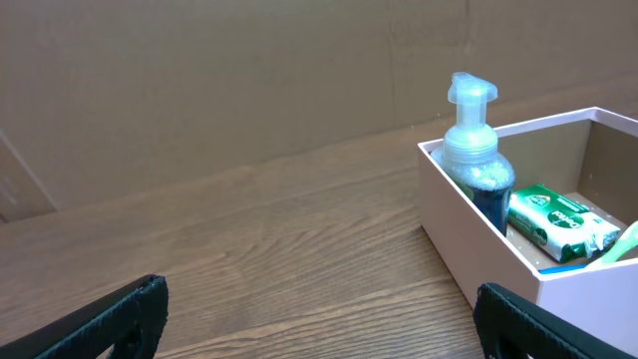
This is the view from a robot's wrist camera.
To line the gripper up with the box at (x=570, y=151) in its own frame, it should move 10.5 inches to the right and 1.9 inches down.
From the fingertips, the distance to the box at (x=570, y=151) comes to 14.4 inches.
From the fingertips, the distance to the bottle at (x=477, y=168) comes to 8.4 inches.
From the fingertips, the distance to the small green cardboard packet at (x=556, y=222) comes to 11.7 inches.
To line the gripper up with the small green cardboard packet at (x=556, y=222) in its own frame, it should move 8.6 inches to the right and 3.6 inches down.
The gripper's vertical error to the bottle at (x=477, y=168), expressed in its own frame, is 1.3 inches down.
